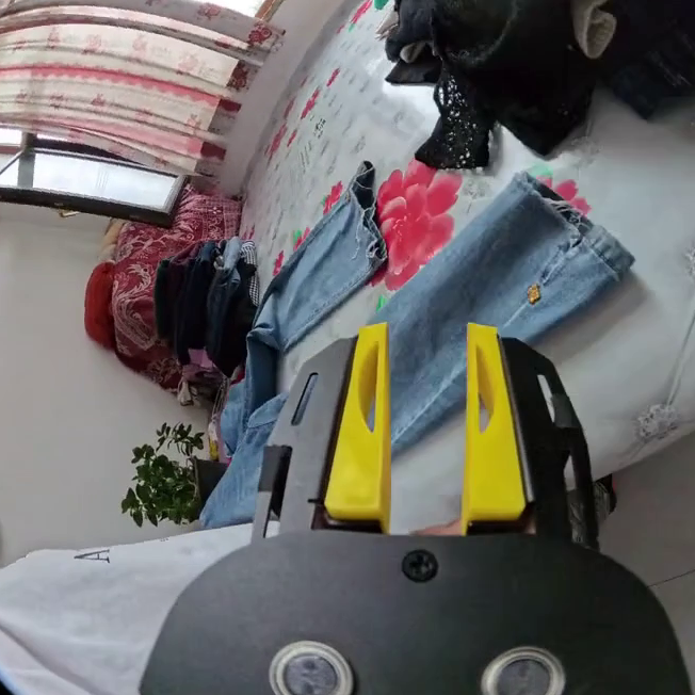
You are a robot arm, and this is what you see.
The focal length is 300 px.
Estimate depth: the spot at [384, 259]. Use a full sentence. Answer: The photo places the spot at [384, 259] at a depth of 395 mm.
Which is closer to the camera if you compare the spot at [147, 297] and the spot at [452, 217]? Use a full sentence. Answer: In the depth comparison of the spot at [147, 297] and the spot at [452, 217], the closer one is the spot at [452, 217].
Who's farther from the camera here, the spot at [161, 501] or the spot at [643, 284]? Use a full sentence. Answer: Comparing how far the spot at [161, 501] and the spot at [643, 284] are from the camera, the farther is the spot at [161, 501].
